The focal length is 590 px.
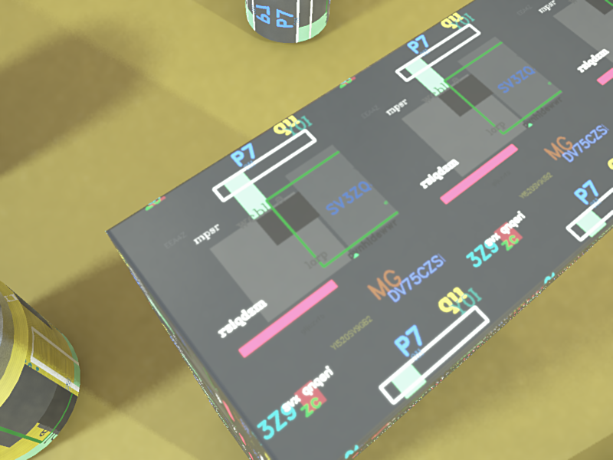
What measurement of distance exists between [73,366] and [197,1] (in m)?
0.289

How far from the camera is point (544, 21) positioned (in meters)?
0.146

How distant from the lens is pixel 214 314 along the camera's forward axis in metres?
0.110

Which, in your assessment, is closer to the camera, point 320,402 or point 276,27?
point 320,402

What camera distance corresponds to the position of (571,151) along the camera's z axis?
12.9 centimetres

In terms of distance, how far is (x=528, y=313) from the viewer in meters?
0.354

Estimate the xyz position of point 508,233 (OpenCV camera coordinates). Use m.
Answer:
(0.041, 0.001, 0.119)

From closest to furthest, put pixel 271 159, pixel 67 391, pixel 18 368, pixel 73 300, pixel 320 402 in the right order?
pixel 320 402 < pixel 271 159 < pixel 18 368 < pixel 67 391 < pixel 73 300

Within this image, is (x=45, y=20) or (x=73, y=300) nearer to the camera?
(x=73, y=300)

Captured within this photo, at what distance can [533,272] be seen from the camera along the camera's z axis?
116 millimetres

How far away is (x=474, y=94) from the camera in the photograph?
0.135 metres

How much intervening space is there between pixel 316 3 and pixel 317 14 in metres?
0.011

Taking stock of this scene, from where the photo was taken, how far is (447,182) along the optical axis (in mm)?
124

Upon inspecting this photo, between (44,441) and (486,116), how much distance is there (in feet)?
0.904

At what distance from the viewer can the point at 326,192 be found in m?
0.122

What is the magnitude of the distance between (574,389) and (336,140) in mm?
275

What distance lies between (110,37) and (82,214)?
0.147 m

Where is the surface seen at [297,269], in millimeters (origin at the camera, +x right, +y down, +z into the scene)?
(-2, 8, 114)

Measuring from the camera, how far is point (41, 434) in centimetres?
29.3

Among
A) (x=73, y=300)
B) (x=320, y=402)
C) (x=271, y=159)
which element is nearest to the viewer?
(x=320, y=402)

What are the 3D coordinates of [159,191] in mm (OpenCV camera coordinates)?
(-94, -25, 382)
